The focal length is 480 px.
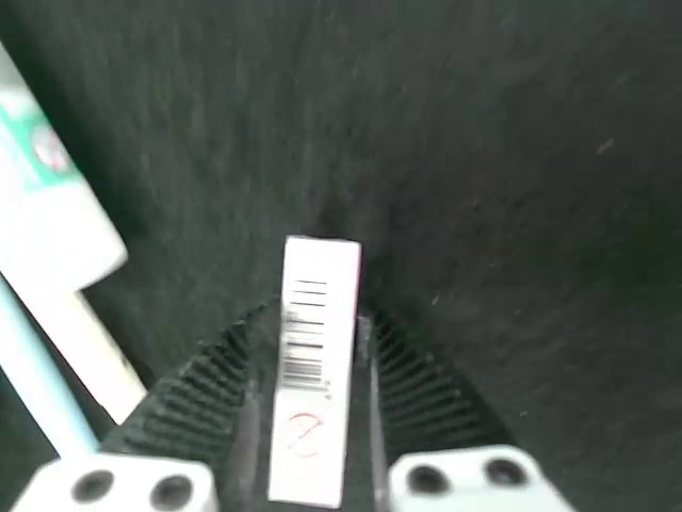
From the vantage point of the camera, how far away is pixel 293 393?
0.119 meters

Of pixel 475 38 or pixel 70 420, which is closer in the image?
pixel 475 38

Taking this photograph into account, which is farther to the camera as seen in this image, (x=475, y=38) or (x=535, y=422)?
(x=535, y=422)

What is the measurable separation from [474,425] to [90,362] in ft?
0.339

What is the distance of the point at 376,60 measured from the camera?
105 millimetres

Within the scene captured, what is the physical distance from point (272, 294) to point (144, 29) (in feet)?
0.228

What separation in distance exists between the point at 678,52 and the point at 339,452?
0.389ft

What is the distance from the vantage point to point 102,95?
0.111m

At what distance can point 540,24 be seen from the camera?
0.100 meters

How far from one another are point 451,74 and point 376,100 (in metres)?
0.017

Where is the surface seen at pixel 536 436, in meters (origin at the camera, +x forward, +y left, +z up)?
(0.148, -0.061, -0.057)

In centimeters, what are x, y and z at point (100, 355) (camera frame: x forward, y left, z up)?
(13.4, 6.5, -3.0)

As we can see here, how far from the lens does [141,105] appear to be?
0.111m

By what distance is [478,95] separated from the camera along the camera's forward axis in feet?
0.350

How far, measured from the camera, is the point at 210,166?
0.383 ft

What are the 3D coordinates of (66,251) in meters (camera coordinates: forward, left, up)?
(0.112, 0.062, -0.001)

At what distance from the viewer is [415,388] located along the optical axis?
97mm

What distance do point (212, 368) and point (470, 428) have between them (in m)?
0.052

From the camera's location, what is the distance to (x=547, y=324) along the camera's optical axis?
0.131m
